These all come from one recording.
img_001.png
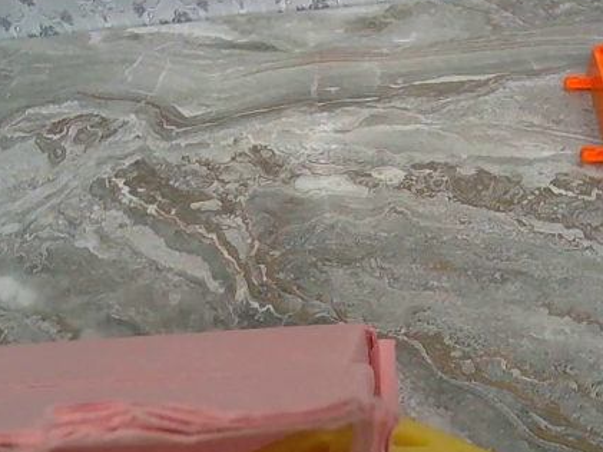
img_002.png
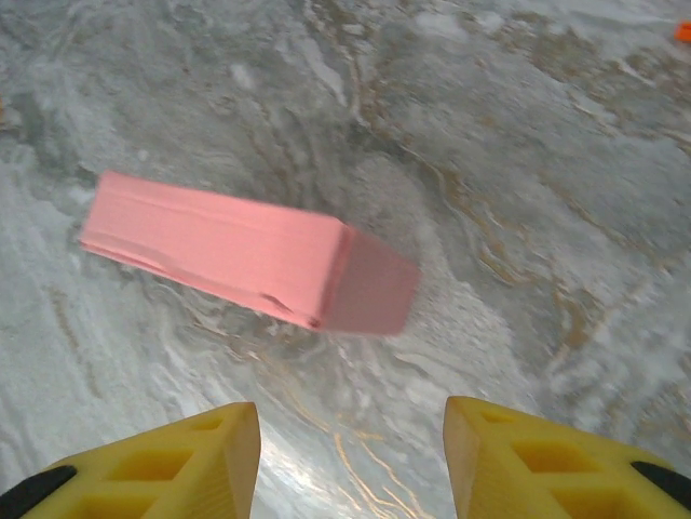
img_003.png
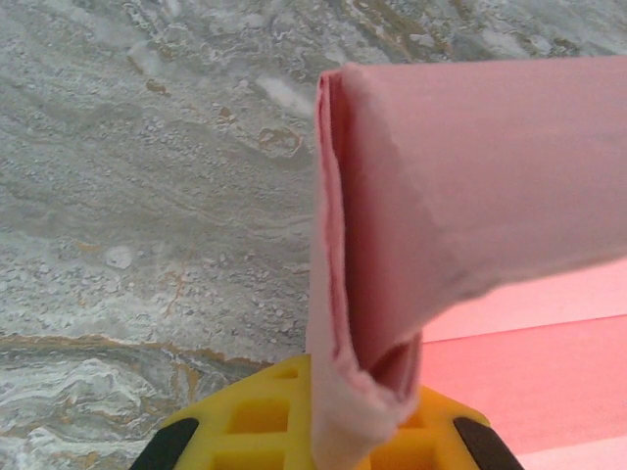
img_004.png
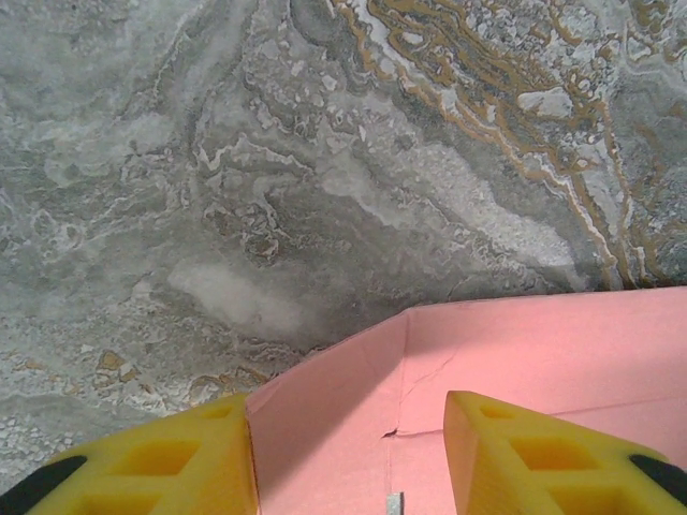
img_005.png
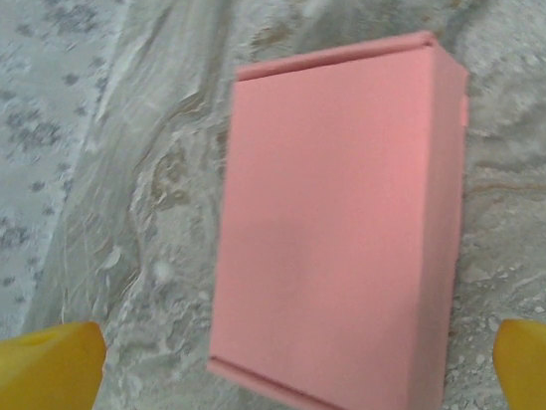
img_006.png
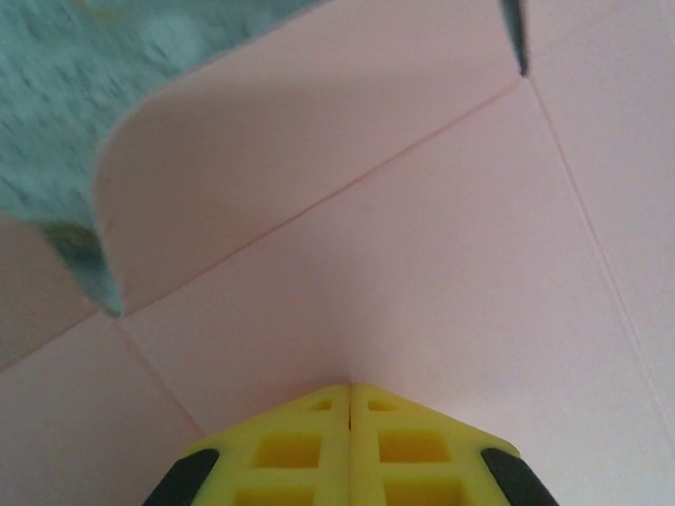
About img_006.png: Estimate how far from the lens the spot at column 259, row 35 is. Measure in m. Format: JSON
{"estimate_m": 0.080}
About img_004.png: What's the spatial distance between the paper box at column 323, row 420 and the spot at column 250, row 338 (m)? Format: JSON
{"estimate_m": 0.028}
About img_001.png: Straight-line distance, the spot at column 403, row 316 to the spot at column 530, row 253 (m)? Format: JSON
{"estimate_m": 0.064}
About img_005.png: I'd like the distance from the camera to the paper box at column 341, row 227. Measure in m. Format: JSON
{"estimate_m": 0.153}
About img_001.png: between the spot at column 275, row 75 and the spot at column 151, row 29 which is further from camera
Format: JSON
{"estimate": "spot at column 151, row 29"}
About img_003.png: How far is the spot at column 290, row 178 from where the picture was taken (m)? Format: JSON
{"estimate_m": 0.198}
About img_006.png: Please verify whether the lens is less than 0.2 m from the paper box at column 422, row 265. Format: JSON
{"estimate": true}
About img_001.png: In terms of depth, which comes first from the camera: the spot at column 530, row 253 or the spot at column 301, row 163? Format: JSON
{"estimate": "spot at column 530, row 253"}
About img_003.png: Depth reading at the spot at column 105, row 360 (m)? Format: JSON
{"estimate_m": 0.164}
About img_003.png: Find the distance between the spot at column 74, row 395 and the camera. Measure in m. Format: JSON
{"estimate_m": 0.159}
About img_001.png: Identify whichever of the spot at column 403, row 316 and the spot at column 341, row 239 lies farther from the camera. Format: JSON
{"estimate": "spot at column 341, row 239"}
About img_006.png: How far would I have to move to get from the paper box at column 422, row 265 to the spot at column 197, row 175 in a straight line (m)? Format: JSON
{"estimate_m": 0.052}
